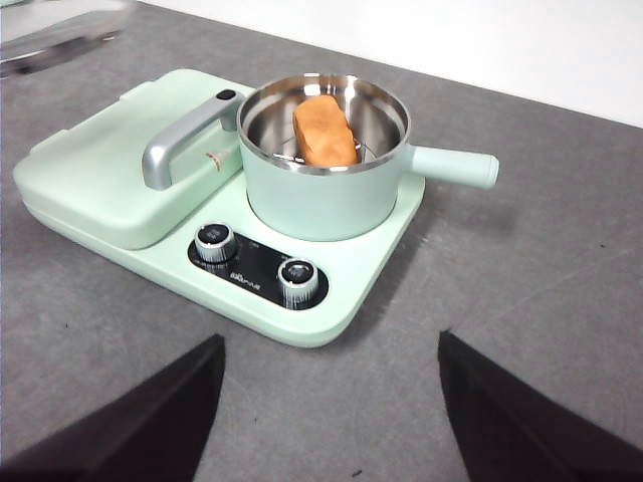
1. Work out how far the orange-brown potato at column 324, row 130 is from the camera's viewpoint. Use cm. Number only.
40.3
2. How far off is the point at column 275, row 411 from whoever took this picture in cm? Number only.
36.5
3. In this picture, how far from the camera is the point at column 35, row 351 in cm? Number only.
39.4
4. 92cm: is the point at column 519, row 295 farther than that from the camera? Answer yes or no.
no
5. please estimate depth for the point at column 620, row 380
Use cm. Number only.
39.5
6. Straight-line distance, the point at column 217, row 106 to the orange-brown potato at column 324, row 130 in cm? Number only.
11.5
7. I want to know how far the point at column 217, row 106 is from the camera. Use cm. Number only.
44.1
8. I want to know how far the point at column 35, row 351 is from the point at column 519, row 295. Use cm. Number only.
45.2
